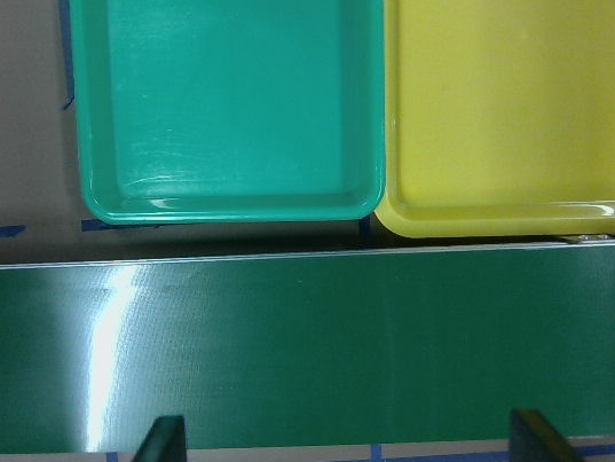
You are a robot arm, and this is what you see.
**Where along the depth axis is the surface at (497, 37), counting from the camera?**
0.450 metres

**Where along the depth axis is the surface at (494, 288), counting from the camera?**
0.403 metres

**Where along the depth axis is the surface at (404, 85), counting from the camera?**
0.454 metres

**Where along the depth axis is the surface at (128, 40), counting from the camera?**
0.452 metres

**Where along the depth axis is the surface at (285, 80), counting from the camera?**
0.454 metres

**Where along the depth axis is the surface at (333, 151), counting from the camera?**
0.459 metres

